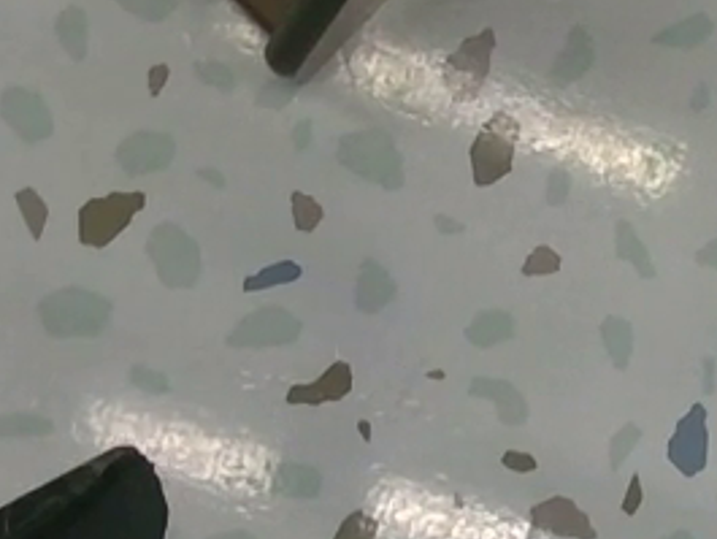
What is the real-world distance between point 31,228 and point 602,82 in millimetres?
160

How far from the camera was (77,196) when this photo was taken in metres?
0.295

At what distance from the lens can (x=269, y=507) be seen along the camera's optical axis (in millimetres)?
305

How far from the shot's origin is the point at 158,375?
30.1 cm

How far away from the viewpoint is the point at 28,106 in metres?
0.292

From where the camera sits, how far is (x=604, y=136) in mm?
295

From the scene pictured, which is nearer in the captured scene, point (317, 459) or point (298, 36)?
point (298, 36)

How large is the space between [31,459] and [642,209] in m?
0.185

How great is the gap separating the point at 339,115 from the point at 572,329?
8.8 centimetres

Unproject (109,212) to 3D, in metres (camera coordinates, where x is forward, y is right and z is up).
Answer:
(0.296, -0.066, 0.015)

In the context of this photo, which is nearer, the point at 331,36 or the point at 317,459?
the point at 331,36

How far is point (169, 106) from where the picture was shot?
0.960ft

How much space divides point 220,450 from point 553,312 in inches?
4.01

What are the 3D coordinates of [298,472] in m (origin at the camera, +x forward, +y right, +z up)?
(0.304, -0.017, -0.058)

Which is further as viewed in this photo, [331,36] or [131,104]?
[131,104]

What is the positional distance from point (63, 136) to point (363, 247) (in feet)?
0.277

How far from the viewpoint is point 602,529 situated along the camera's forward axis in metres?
0.308

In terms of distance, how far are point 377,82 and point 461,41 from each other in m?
0.025

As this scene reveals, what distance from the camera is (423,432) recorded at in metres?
0.304

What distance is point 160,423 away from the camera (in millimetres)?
302

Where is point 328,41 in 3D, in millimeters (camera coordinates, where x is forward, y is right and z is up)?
(247, -6, 51)
